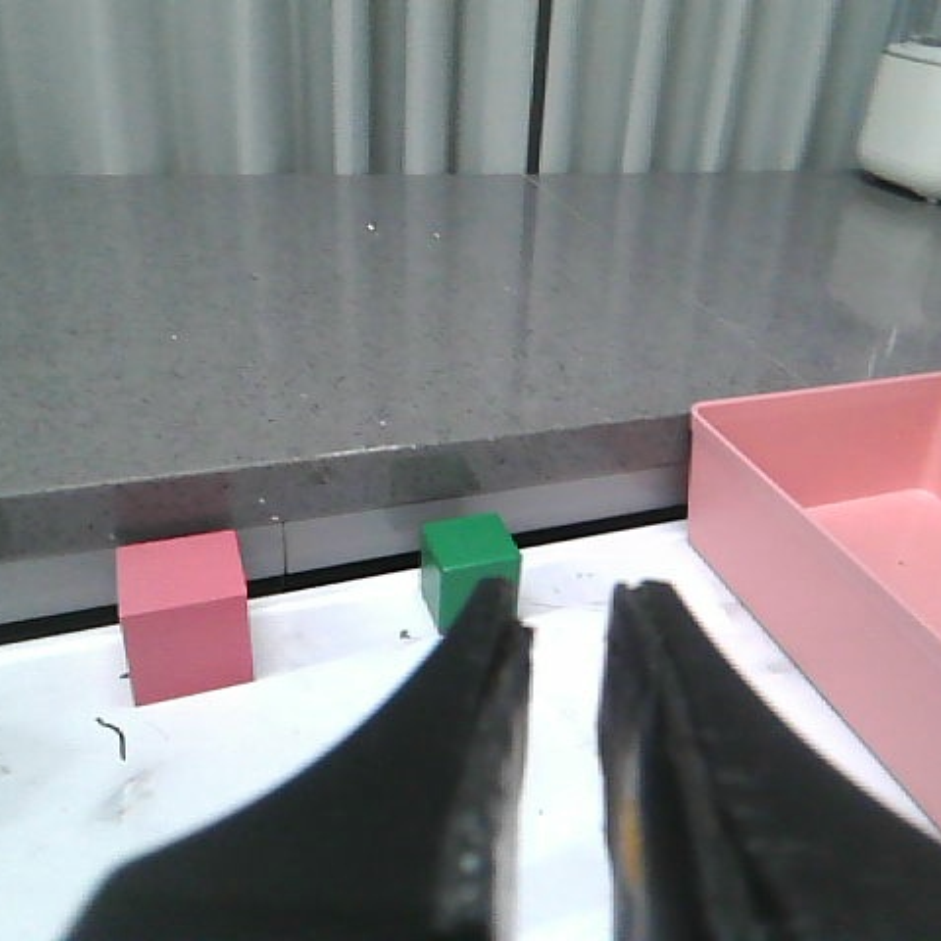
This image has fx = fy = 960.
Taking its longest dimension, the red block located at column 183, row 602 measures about 8.1 cm.
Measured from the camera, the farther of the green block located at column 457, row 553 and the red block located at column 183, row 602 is the green block.
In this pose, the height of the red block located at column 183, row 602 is 6.0 cm.
